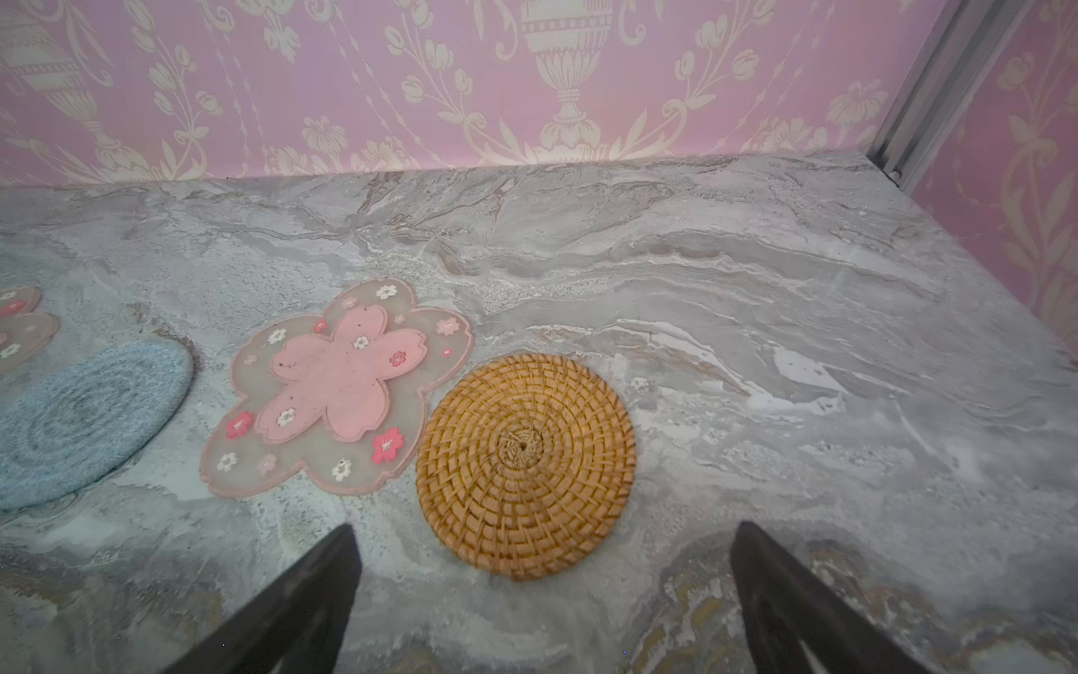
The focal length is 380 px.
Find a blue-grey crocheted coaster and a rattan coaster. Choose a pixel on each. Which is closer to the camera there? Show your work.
Blue-grey crocheted coaster: at (95, 424), depth ~ 21.8 cm
Rattan coaster: at (525, 467), depth ~ 18.1 cm
Comparison: 18.1 < 21.8
Closer: rattan coaster
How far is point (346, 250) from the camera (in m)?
0.319
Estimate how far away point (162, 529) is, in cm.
17.9
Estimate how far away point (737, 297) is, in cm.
24.8
